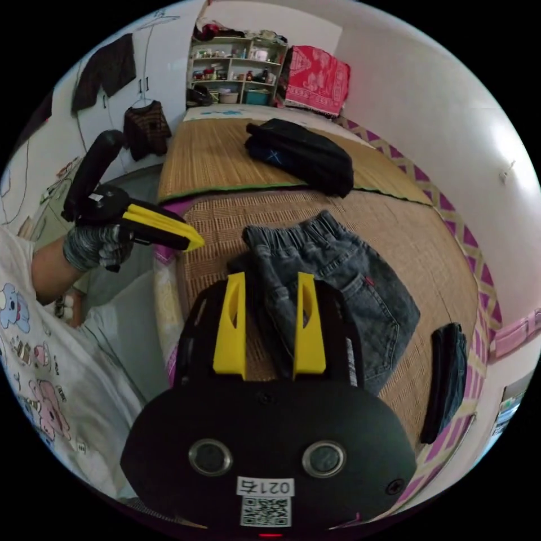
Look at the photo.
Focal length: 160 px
Please tell me the depth of the surface at (270, 221) as seen from the camera. Answer: 26.8 cm or so.
Along the viewing direction, how far away is the surface at (252, 217)? Answer: I'd say 26.6 cm.
Estimate how far from the lens the surface at (253, 158) is. Answer: Approximately 36.4 cm.
